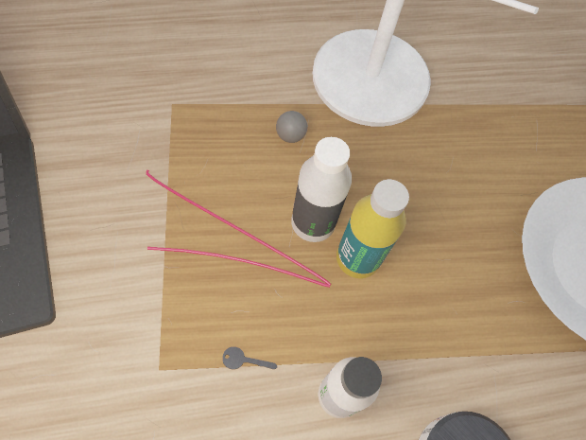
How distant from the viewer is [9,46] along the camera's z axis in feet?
2.131

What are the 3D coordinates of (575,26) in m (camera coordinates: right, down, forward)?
(0.401, -0.275, 0.746)

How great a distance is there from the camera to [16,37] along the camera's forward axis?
0.657 meters

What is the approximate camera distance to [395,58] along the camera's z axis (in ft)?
2.208

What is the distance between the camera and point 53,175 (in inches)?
22.75

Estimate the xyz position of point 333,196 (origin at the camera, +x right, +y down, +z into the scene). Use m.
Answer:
(0.037, -0.022, 0.478)

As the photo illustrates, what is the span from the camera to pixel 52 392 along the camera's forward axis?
0.482m

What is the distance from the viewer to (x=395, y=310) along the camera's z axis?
54.2 cm

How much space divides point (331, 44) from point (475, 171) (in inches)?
9.59

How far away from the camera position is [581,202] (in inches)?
23.76

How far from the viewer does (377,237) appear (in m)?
0.462
